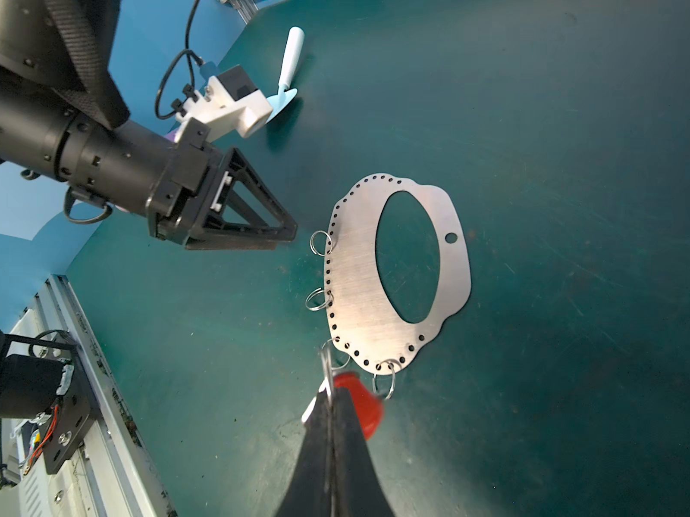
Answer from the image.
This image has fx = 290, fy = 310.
Say which is nearer to the lens: pixel x=220, y=455 or pixel x=259, y=69. Reply in plain English. -> That's pixel x=220, y=455.
Compute the depth of pixel x=148, y=341 in camera coordinates. Reply in plain English. -> Pixel x=148, y=341 sits about 34.2 centimeters away.
Estimate the distance between the camera and pixel x=458, y=232. Reply in plain English. -> 22.9 centimeters from the camera.
What's the z-distance of pixel x=582, y=308 from the camera? Reply in plain English. -> 17.9 centimeters from the camera.
What's the 3D distance pixel x=259, y=69 to pixel x=220, y=455? Reply in plain English. -> Roughly 57.3 centimeters.
distance from camera to pixel x=620, y=189? Reply in plain English. -> 19.4 centimeters or so.
Estimate the true distance between pixel x=620, y=189 and pixel x=458, y=232. Reply in plain English. -> It's about 9.8 centimeters.
What is the Euclidean distance between pixel x=199, y=161 and pixel x=148, y=341? Reply in plain English. -> roughly 26.3 centimeters
